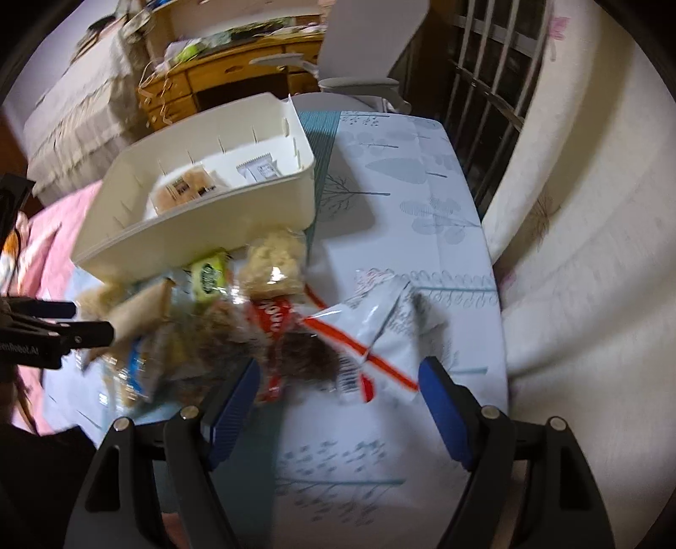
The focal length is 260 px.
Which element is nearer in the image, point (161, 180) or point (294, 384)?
point (294, 384)

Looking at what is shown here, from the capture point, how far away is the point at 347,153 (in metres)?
0.351

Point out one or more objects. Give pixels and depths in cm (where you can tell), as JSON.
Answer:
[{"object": "white-and-red packet", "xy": [380, 334], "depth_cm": 17.1}, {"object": "dark snack packet", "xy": [309, 355], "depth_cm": 20.3}, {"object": "wooden desk", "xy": [237, 76]}, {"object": "grey office chair", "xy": [363, 42]}, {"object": "white bin", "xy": [203, 237], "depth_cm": 24.0}, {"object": "green packet", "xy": [207, 277], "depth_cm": 24.3}]

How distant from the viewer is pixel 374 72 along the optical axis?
23.44 inches

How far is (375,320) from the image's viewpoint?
0.172 meters

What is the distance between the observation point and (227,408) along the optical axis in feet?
0.242

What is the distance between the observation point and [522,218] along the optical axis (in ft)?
0.705

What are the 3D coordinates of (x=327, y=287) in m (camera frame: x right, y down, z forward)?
(-0.011, -0.003, 0.254)

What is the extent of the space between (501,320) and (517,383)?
0.231 ft

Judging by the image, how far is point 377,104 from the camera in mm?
717

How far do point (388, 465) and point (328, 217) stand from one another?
0.866 feet

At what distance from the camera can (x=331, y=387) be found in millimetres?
211

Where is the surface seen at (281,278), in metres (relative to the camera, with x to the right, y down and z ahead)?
(-0.049, -0.011, 0.214)

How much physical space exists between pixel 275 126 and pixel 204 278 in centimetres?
28.7

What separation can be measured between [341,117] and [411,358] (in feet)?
1.455

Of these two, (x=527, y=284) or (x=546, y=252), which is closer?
(x=546, y=252)

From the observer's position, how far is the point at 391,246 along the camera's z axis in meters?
0.274

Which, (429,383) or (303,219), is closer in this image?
(429,383)
